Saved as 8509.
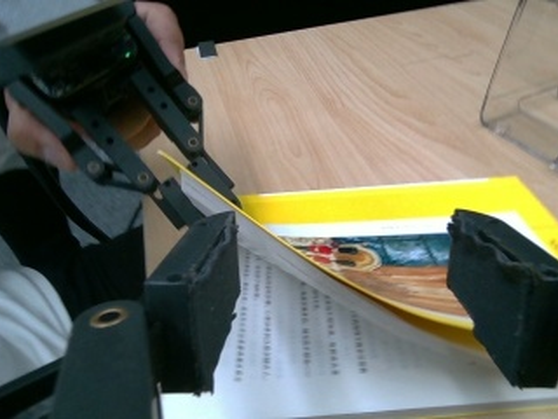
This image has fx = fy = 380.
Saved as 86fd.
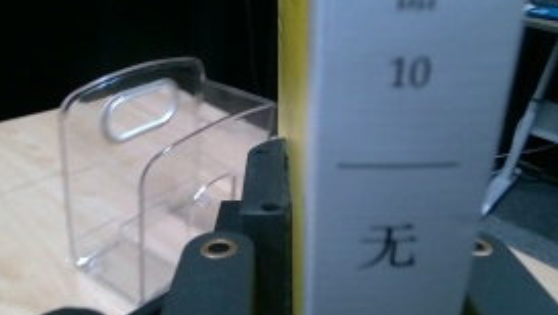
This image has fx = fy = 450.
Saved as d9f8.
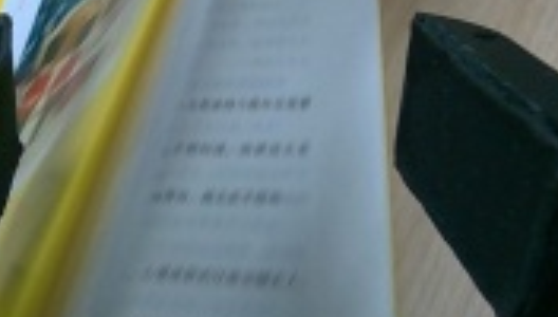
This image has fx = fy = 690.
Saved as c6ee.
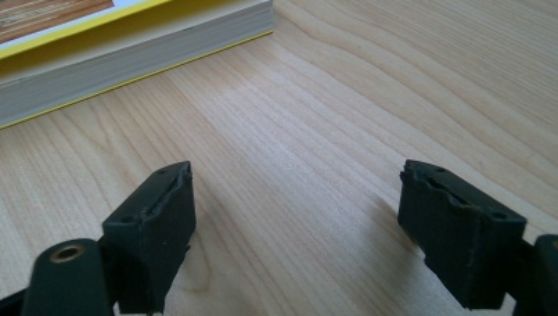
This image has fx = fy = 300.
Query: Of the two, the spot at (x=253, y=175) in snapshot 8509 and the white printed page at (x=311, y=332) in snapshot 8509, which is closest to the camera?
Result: the white printed page at (x=311, y=332) in snapshot 8509
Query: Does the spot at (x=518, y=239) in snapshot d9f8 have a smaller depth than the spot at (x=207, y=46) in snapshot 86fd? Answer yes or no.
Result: yes
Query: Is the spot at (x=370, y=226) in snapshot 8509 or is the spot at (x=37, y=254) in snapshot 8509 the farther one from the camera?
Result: the spot at (x=37, y=254) in snapshot 8509
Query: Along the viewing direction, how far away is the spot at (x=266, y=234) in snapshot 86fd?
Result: 7.8 cm
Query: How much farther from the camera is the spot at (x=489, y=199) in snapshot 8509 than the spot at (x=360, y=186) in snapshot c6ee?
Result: 14.0 cm
